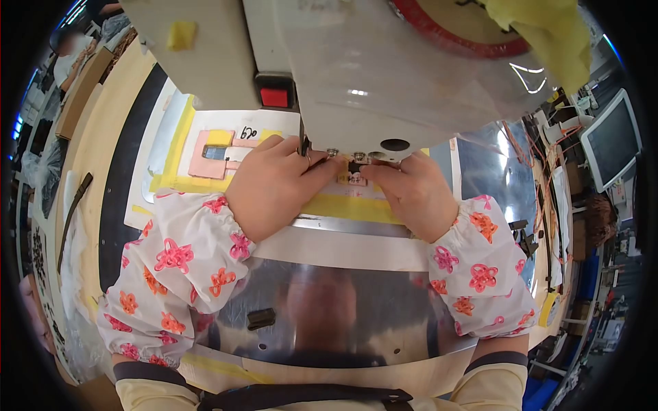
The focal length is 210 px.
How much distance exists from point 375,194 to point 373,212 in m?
0.020

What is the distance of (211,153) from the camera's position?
214mm

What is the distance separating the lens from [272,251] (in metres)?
0.207

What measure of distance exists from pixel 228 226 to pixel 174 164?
144mm

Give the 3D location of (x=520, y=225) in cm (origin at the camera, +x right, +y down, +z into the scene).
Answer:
(32.0, 4.0, 24.1)

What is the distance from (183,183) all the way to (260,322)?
0.180 m

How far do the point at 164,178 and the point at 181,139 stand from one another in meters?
0.055

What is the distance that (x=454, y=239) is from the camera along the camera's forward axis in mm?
163

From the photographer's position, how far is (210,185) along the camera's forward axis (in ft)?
0.682

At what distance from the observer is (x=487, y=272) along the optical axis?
15.4 cm

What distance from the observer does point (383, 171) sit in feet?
0.598

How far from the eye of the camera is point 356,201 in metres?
0.222

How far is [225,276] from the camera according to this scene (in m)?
0.154

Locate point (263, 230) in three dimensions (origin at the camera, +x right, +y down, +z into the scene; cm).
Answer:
(-5.4, 2.3, 16.6)

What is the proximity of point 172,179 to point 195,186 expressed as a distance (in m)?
0.041

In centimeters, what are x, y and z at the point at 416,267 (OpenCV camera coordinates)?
(9.9, 7.4, 21.7)

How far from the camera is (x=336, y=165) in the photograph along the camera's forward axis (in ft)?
0.681

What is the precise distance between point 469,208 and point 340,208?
13.2 centimetres
